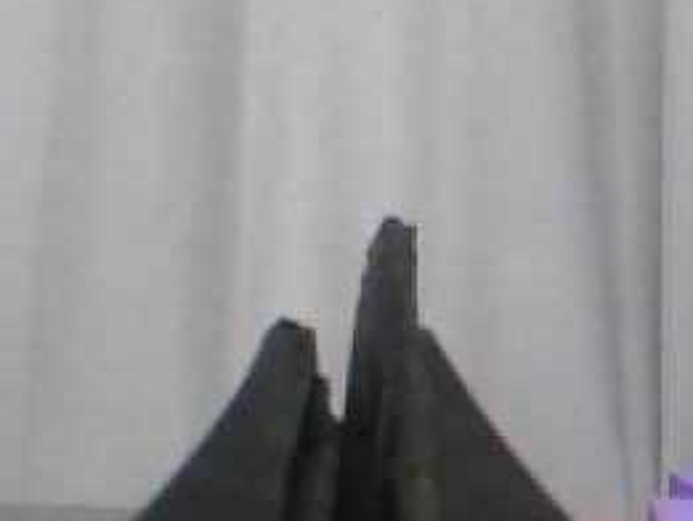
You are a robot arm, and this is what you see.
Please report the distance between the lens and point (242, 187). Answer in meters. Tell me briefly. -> Roughly 0.798m.
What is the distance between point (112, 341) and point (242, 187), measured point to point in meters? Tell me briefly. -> Looks like 0.121m.
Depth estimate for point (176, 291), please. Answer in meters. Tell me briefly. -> Close to 0.797m.
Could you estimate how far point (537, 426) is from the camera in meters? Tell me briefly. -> The depth is 0.807m.
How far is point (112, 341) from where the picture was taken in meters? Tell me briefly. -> 0.796m.
